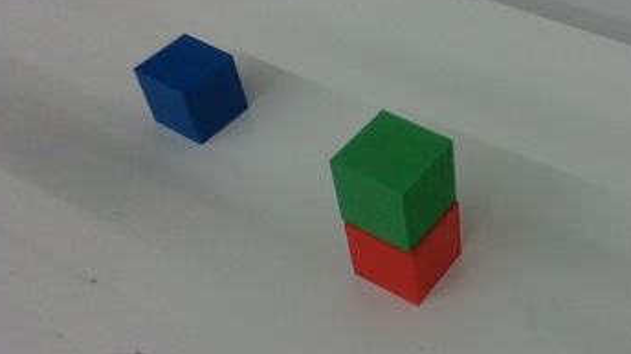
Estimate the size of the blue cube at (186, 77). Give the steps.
Physical size ≈ 7.1 cm
Endpoints: (165, 47), (221, 128)
Size in pixels = sqrt((221 - 165)^2 + (128 - 47)^2) = 98 px
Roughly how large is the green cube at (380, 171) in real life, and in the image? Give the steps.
Physical size ≈ 7.1 cm
Endpoints: (339, 151), (449, 206)
Size in pixels = sqrt((449 - 339)^2 + (206 - 151)^2) = 123 px
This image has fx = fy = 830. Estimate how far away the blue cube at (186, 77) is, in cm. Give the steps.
Depth = focal length * physical size / size in pixels = 830 * 7.1 / 98 = 60.1 cm
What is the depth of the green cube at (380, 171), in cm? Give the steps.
Depth = focal length * physical size / size in pixels = 830 * 7.1 / 123 = 47.9 cm
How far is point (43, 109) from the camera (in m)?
0.641
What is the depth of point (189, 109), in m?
0.591
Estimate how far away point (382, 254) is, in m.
0.486
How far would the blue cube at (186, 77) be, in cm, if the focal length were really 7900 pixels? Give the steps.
Depth = focal length * physical size / size in pixels = 7900 * 7.1 / 98 = 572.3 cm
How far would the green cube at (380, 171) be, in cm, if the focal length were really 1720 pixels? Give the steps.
Depth = focal length * physical size / size in pixels = 1720 * 7.1 / 123 = 99.3 cm
